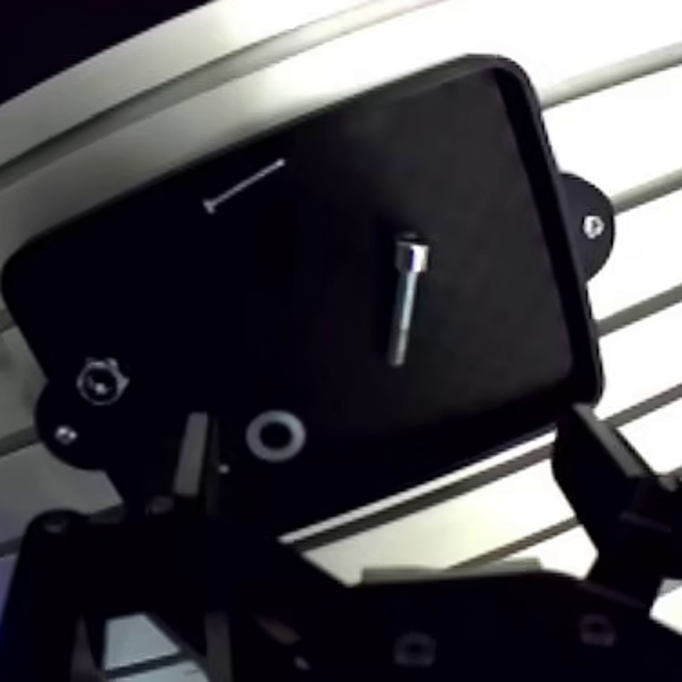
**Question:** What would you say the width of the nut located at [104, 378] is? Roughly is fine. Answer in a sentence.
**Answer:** In reality, the nut located at [104, 378] is 2 cm wide.

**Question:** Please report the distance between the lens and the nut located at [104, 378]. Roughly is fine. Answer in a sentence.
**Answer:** The nut located at [104, 378] lies at roughly 26 cm from the camera.

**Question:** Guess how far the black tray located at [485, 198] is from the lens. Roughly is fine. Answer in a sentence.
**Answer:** In this image, the depth of the black tray located at [485, 198] is roughly 24 cm.

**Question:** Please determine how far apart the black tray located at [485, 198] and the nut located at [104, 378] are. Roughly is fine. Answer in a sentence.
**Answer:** A straight line from the black tray located at [485, 198] to the nut located at [104, 378] would be 16 cm long.

